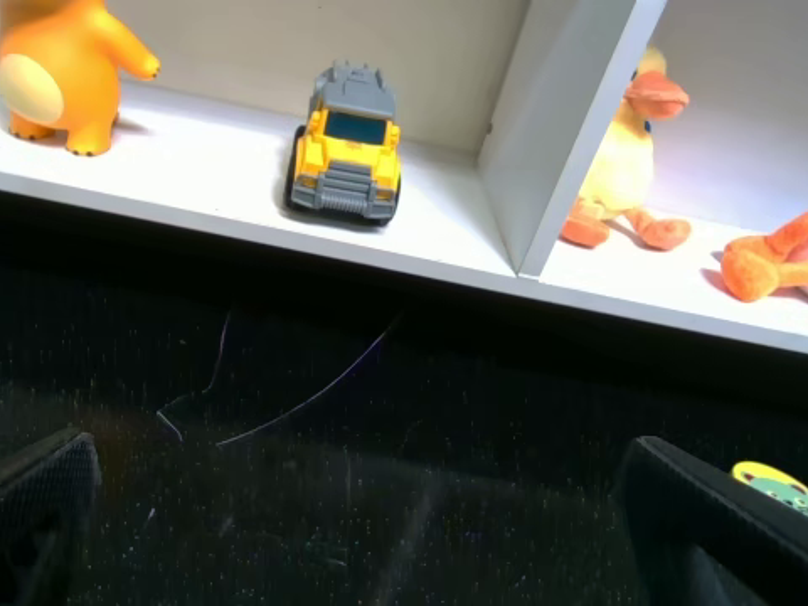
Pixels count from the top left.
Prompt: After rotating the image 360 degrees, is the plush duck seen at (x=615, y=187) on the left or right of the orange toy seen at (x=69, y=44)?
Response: Right.

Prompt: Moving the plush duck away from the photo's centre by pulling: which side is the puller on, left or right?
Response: Right.

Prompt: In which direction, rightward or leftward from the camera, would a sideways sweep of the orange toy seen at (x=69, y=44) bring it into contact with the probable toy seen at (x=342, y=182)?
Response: Rightward.

